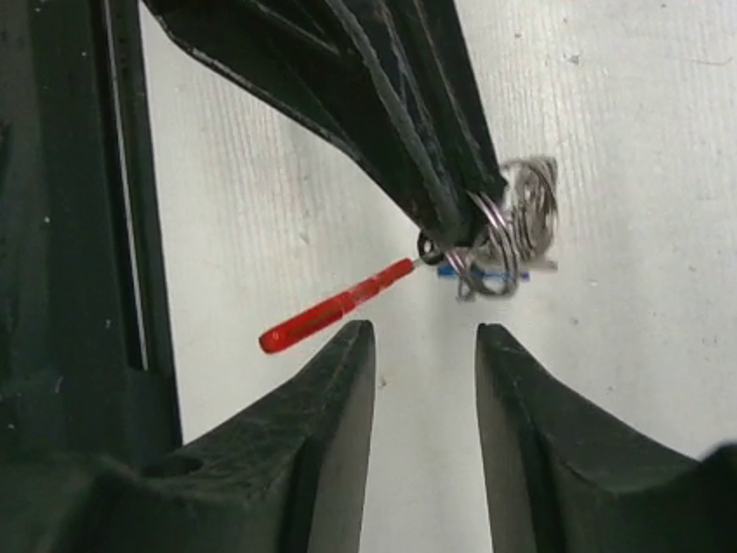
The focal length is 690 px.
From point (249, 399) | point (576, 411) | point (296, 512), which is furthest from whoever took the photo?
point (249, 399)

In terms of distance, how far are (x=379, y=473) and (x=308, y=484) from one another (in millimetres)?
287

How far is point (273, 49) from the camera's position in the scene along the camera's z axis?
13.8 centimetres

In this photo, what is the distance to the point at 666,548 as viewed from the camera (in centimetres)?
4.1

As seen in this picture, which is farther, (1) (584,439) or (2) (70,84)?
(2) (70,84)

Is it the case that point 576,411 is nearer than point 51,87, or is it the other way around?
point 576,411

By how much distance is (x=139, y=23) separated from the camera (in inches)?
14.53

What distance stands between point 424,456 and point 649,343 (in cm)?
12.6

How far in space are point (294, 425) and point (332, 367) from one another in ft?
0.084

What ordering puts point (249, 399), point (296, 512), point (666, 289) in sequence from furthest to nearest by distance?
point (249, 399) > point (666, 289) > point (296, 512)

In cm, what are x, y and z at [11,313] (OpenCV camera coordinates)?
(-18.8, 1.9, 38.0)

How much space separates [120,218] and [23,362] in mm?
92

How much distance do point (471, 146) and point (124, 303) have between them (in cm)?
29.8

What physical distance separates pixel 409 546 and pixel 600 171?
21.3 centimetres

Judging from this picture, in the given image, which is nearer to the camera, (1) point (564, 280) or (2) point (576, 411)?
(2) point (576, 411)

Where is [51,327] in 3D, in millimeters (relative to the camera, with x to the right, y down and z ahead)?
(-166, 27, 378)

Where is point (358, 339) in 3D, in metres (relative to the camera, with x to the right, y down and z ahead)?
(-0.002, 0.012, 0.134)

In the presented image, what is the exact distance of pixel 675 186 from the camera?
32.7 centimetres

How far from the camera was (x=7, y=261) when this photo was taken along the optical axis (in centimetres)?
38.0

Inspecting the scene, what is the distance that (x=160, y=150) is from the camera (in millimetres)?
368

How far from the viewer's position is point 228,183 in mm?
362

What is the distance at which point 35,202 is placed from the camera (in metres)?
0.377

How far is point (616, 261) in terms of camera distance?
0.332 m
